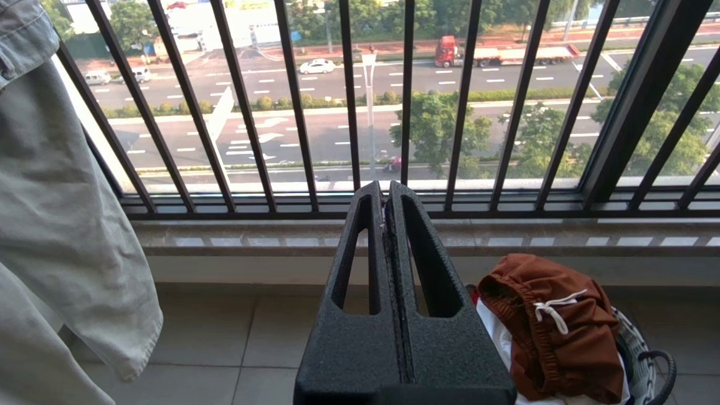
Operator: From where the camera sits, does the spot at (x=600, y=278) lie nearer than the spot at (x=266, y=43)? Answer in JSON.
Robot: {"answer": false}
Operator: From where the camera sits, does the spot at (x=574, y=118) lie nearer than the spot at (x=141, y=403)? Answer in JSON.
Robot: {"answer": true}
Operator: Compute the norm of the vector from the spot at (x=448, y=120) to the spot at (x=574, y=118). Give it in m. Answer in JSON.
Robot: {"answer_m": 0.28}
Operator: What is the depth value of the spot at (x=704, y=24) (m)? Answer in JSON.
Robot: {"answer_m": 0.83}
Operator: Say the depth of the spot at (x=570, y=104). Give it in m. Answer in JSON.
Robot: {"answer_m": 0.95}
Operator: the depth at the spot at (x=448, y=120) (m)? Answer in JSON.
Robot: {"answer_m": 1.00}
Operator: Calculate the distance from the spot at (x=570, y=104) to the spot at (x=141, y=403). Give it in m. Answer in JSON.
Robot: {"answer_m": 1.38}
